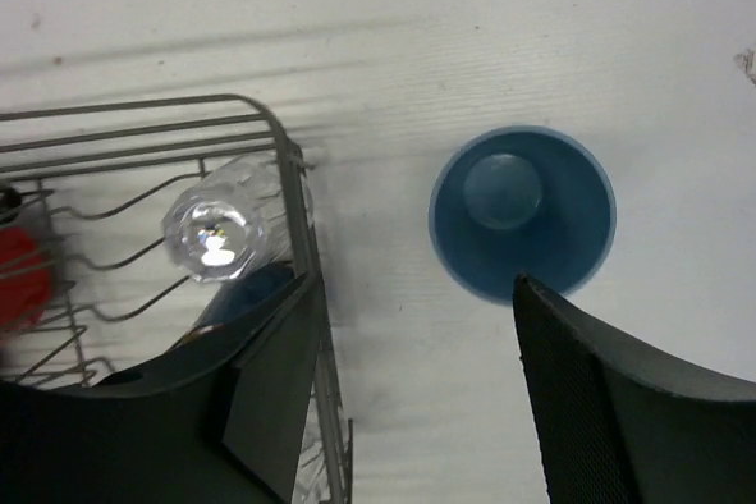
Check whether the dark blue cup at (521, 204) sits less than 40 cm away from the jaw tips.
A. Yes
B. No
A
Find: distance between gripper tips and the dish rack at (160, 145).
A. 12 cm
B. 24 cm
B
